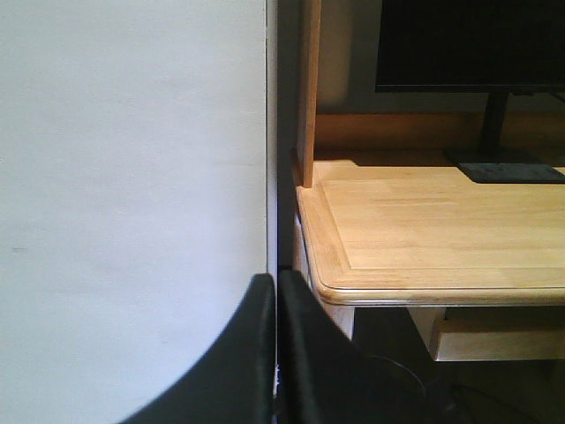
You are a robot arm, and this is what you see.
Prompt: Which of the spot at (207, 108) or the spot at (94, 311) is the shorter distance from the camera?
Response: spot at (207, 108)

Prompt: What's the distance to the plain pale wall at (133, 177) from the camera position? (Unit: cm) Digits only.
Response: 75.8

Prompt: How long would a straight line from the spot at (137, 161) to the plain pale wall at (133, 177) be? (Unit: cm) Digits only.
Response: 3.1

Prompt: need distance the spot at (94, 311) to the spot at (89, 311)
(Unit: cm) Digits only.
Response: 1.0

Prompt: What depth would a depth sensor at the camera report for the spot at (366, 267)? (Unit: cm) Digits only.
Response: 53.4

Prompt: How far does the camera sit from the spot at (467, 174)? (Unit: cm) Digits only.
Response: 82.4

